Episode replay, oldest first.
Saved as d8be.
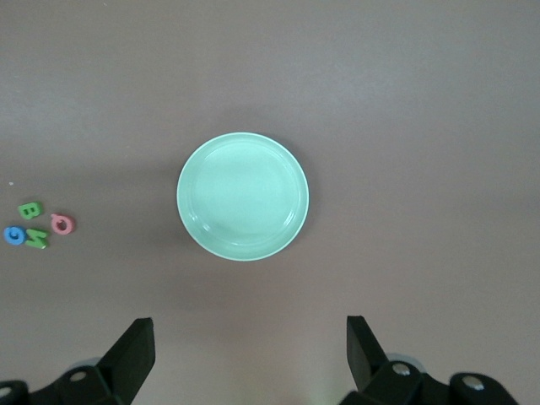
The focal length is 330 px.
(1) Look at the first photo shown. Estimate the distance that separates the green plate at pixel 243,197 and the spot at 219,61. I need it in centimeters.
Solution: 20.3 cm
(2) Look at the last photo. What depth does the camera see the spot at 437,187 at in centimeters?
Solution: 51.0 cm
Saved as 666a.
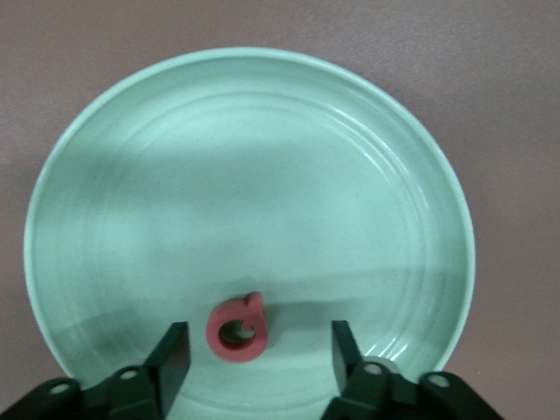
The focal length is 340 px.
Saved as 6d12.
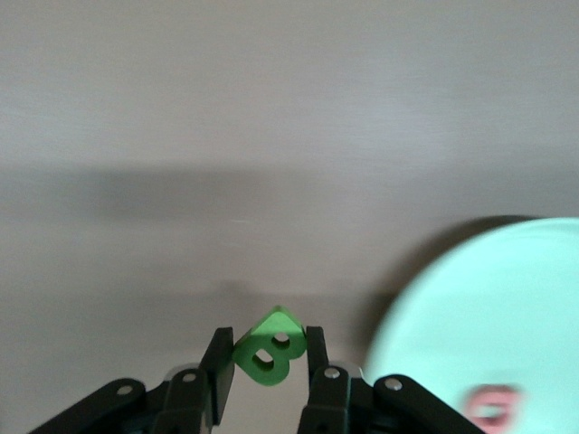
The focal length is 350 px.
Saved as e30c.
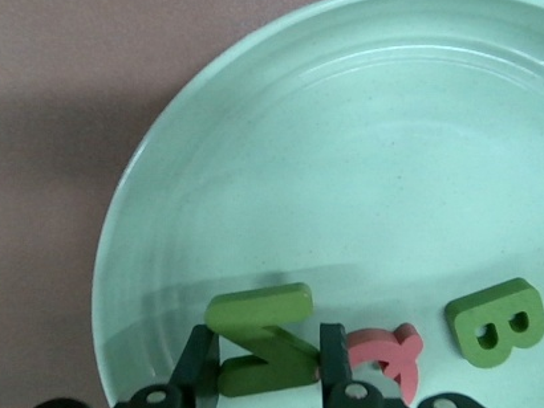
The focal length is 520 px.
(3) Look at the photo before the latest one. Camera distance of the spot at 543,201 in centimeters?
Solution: 20.9 cm
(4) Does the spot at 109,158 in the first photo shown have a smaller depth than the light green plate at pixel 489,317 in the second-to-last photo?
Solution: no
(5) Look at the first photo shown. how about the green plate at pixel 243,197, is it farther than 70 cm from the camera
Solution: no
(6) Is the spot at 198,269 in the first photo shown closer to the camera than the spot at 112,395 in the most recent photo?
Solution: no
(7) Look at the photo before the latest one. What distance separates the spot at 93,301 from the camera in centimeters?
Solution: 20.7 cm
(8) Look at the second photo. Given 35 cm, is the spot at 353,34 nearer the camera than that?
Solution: yes
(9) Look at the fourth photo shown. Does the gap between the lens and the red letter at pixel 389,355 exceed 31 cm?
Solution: no
